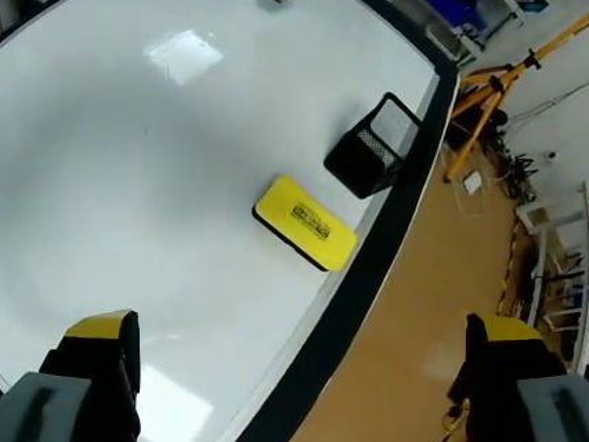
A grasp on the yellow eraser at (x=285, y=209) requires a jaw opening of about 5.2 cm.
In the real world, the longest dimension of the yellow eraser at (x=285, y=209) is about 10.9 cm.
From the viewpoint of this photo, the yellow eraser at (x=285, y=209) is 28.9 cm away.
